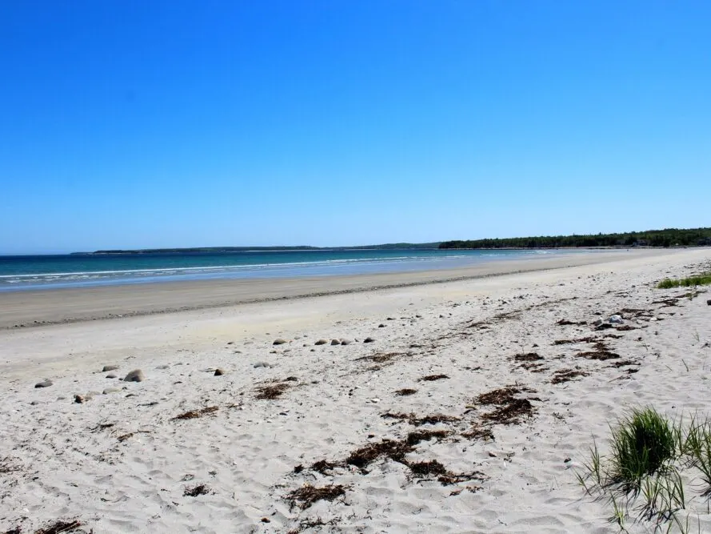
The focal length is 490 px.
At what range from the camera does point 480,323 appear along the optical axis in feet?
41.4

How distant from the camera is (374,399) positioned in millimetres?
6762

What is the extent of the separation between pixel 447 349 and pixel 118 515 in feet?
22.0

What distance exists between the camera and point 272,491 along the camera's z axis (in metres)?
4.39

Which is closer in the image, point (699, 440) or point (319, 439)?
point (699, 440)

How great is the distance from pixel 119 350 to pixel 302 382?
6.05m

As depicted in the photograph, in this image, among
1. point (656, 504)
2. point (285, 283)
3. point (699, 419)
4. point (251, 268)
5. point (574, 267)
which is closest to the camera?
point (656, 504)

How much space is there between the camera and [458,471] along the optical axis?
4.39m

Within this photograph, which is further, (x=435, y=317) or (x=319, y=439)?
(x=435, y=317)

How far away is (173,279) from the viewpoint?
123ft

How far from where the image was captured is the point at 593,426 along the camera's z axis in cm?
494

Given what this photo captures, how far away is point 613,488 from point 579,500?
11.3 inches

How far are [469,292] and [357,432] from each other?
17.7 m

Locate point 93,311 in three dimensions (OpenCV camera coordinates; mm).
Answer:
(-9993, 1719, 18828)

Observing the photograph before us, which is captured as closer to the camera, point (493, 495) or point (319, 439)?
point (493, 495)

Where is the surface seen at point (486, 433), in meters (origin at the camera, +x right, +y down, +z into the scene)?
(1.39, 1.76, 5.15)

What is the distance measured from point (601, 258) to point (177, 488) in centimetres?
6450

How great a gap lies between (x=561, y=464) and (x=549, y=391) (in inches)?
88.8

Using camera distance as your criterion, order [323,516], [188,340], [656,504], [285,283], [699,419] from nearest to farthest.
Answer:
[656,504], [323,516], [699,419], [188,340], [285,283]

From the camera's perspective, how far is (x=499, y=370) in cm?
771

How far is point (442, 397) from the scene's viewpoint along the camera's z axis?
6.59 metres

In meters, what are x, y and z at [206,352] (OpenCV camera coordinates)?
(-3.31, 1.91, 10.93)

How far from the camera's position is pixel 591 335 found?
31.3 feet
